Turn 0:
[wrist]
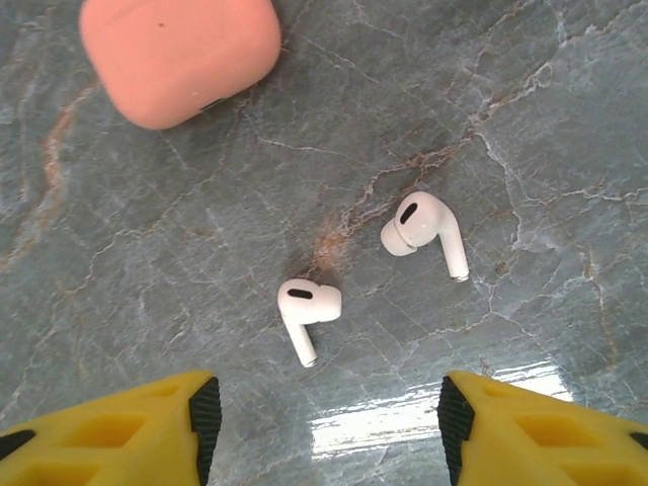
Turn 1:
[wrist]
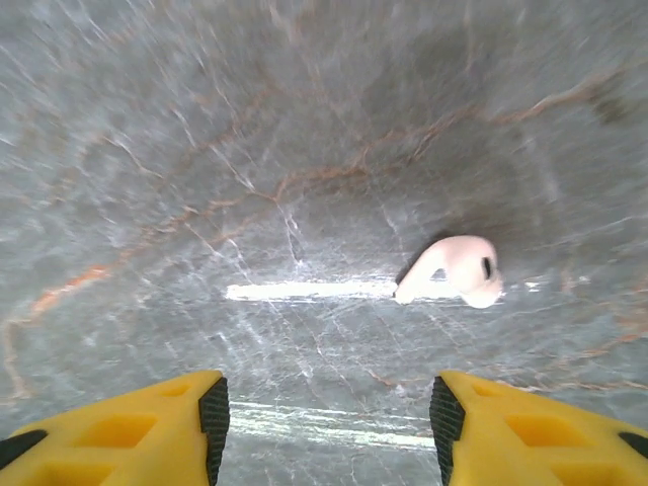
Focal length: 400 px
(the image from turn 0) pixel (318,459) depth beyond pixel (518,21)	4.3 cm
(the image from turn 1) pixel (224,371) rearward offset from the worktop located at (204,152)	3.4 cm
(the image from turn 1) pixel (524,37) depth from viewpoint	9.7 cm
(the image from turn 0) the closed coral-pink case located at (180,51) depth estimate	11.5 cm
